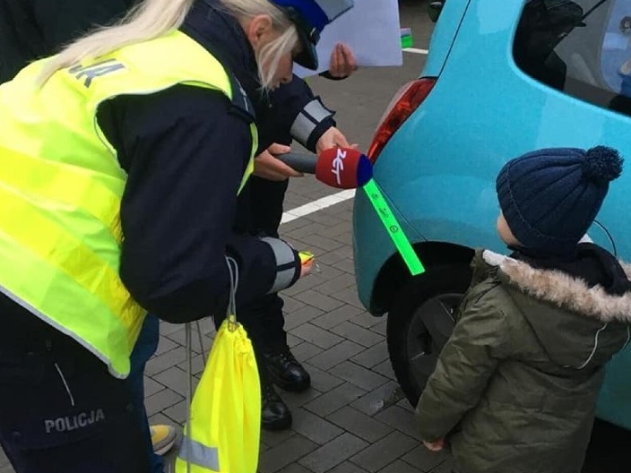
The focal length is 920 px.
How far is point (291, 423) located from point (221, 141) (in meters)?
1.90

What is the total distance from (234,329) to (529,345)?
647 mm

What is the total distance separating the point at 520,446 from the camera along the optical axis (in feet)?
6.98

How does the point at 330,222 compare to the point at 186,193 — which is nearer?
the point at 186,193

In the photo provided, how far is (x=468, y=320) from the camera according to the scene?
209cm

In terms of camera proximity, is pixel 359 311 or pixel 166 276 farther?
pixel 359 311

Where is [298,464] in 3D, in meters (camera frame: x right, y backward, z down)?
(-0.06, -3.12, 0.77)

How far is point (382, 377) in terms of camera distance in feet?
11.9

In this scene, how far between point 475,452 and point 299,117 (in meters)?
1.13

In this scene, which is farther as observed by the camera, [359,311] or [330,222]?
[330,222]

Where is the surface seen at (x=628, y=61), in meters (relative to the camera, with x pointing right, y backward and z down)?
(0.86, -2.52, -0.48)

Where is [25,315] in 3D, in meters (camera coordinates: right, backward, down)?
(-0.55, -1.75, 0.15)

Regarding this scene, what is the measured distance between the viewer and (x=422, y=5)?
1107cm

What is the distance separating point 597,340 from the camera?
2.02 meters

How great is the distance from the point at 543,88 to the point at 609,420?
0.96 meters

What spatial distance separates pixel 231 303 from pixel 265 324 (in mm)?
1634

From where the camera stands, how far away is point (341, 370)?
12.1 feet

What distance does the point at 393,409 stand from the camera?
340 centimetres

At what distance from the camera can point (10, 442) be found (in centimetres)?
194

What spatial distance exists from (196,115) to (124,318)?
1.44ft

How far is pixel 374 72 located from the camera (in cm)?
871

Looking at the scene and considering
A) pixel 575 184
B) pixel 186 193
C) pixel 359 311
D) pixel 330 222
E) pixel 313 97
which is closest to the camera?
pixel 186 193

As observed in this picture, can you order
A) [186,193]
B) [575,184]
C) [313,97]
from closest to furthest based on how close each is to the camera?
[186,193]
[575,184]
[313,97]
